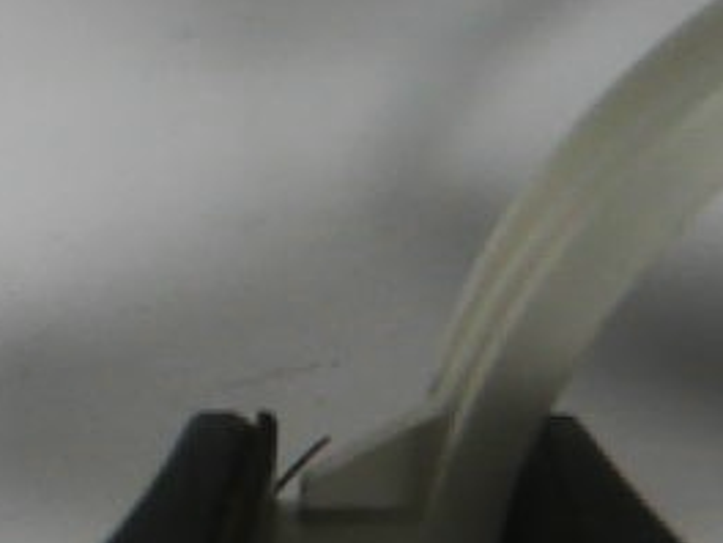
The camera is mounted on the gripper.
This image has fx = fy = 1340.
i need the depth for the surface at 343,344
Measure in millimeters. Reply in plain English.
168mm.
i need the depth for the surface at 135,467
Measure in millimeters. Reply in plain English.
170mm.
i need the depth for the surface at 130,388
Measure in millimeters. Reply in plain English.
168mm.
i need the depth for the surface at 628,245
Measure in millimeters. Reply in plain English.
105mm.
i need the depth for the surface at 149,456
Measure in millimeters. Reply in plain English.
170mm.
